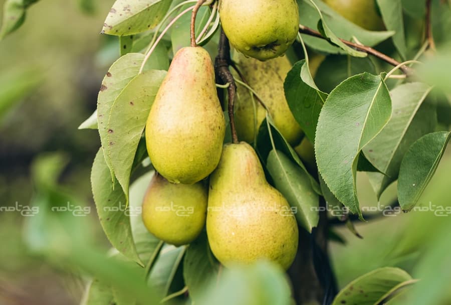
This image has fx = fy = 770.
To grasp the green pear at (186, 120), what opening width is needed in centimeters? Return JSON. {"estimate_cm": 5.9}
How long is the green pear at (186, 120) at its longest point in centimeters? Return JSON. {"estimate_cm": 10.4}
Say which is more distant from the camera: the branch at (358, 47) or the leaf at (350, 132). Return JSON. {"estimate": "branch"}
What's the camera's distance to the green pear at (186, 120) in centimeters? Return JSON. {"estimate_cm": 58.4}
